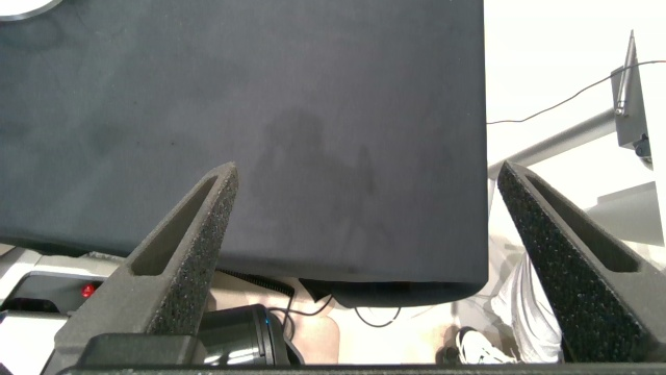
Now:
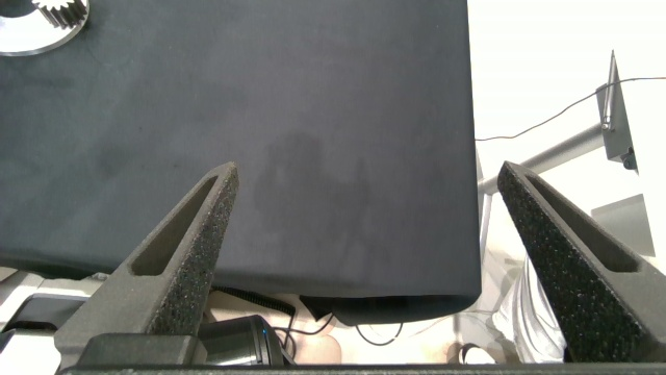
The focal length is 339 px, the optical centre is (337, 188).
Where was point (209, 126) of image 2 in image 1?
[208, 102]
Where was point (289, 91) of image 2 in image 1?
[293, 66]
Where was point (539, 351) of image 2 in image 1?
[537, 336]
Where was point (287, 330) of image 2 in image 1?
[286, 311]
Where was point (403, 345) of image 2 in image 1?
[400, 327]
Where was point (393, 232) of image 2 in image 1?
[399, 217]
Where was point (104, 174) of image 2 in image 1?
[97, 151]
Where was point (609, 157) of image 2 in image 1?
[620, 144]
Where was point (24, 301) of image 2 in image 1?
[21, 278]
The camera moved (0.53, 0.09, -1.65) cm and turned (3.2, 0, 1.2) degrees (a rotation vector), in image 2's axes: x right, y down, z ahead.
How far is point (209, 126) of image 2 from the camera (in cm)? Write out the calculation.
Match in image 1: (208, 102)
Lens distortion: small
Corrected for the turn = (208, 102) rotated by (-3.2, 0, -1.2) degrees = (208, 125)
Parallax in x = 208 - 209 = -1 px, too small to triangulate
Depth by eye: about 39.1 cm
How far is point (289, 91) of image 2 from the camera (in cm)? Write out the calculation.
Match in image 1: (293, 66)
Lens distortion: small
Corrected for the turn = (293, 66) rotated by (-3.2, 0, -1.2) degrees = (291, 88)
Parallax in y = 88 - 91 = -3 px, too small to triangulate
Depth by eye: about 42.6 cm
